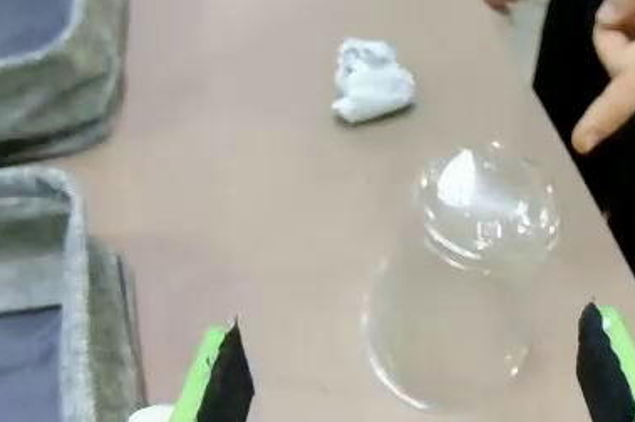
Is the width of the paper ball above 10 centimetres?
no
what is distance of the paper ball to the camera
(in centimetres)
37.4
